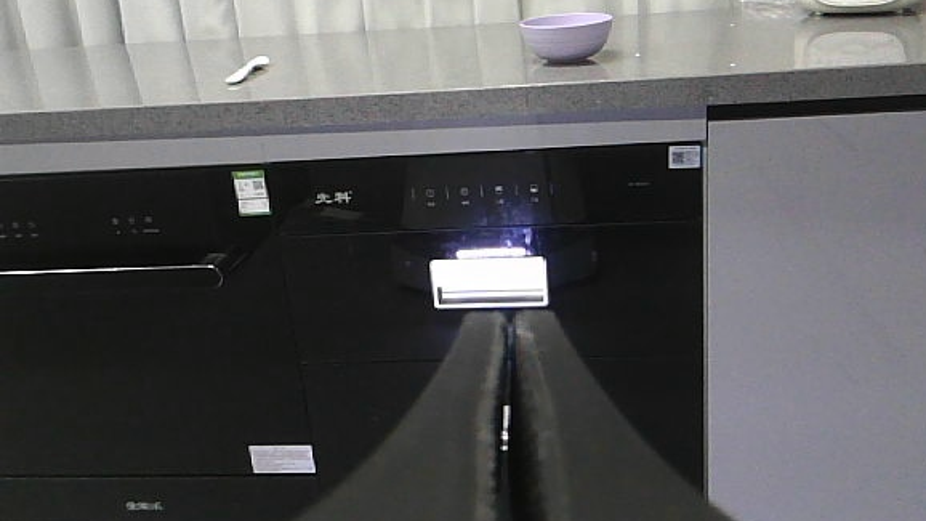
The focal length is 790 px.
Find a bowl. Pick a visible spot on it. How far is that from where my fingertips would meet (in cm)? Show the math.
Where the fingertips would meet: pixel (509, 371), depth ≈ 12.0 cm
Bowl: pixel (564, 37), depth ≈ 108.1 cm
Ahead = object depth - fingertip depth = 108.1 - 12.0 = 96.1 cm
Right of the fingertips ≈ 7.5 cm
Down from the fingertips ≈ -21.4 cm
Straight-line distance = √(ahead² + right² + down²) = √(96.1² + 7.5² + (-21.4)²) = 98.7 cm
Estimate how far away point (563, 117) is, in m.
1.02
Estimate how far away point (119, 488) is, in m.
1.25
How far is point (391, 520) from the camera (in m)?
0.06
